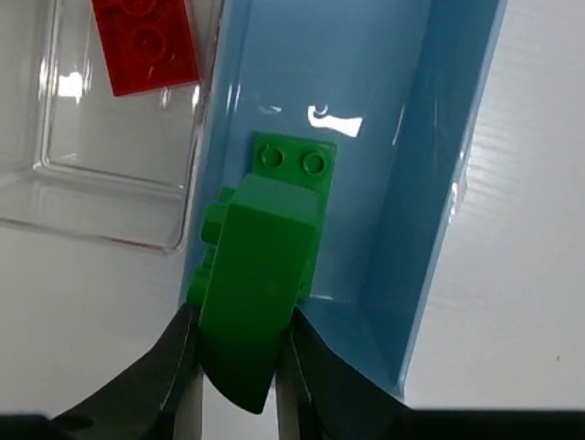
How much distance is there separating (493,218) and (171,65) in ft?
0.472

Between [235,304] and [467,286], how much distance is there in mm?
152

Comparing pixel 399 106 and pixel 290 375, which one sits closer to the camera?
pixel 290 375

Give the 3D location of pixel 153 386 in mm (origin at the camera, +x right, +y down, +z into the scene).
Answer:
(-22, 26, 86)

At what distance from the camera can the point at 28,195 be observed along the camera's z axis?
228 mm

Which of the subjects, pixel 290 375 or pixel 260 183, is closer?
pixel 290 375

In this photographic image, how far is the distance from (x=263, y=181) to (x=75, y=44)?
128 millimetres

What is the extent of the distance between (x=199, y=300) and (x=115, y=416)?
0.060 metres

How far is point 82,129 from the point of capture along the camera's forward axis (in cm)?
22.3

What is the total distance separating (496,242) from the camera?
24.0 cm

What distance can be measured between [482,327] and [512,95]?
98 mm

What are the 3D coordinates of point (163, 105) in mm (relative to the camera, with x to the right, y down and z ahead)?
(-52, -46, 222)

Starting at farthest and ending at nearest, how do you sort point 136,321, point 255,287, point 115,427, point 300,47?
point 136,321 → point 300,47 → point 255,287 → point 115,427

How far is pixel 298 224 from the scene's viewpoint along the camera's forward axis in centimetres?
11.5

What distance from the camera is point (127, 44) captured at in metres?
0.194

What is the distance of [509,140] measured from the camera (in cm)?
23.1

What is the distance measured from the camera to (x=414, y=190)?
19.4cm

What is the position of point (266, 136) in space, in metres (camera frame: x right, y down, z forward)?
(-0.010, -0.032, 0.215)

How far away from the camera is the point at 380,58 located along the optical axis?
219 millimetres

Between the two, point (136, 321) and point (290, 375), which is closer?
point (290, 375)

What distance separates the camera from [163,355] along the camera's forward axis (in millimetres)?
101

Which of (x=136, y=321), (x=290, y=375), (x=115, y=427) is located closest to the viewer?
(x=115, y=427)

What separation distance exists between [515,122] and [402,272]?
85 millimetres
